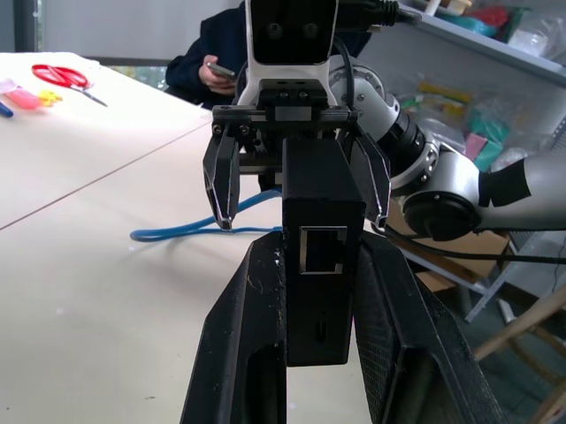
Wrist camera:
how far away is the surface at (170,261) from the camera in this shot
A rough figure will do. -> It's roughly 33 centimetres from the lens.
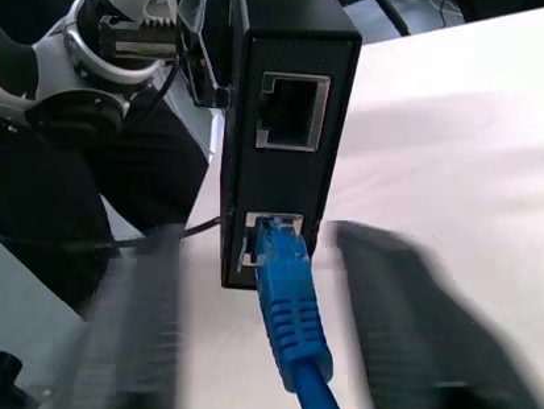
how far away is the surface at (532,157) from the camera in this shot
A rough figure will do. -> It's roughly 37 centimetres from the lens.
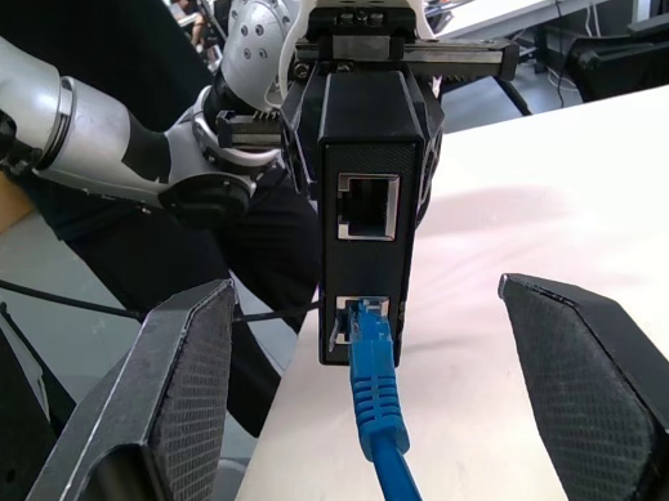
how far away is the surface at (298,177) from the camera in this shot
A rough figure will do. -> It's roughly 14 centimetres from the lens.
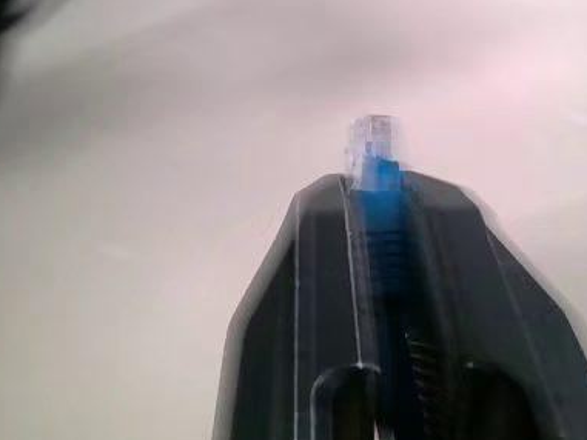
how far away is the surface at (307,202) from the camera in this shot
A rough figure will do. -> It's roughly 8 centimetres from the lens.
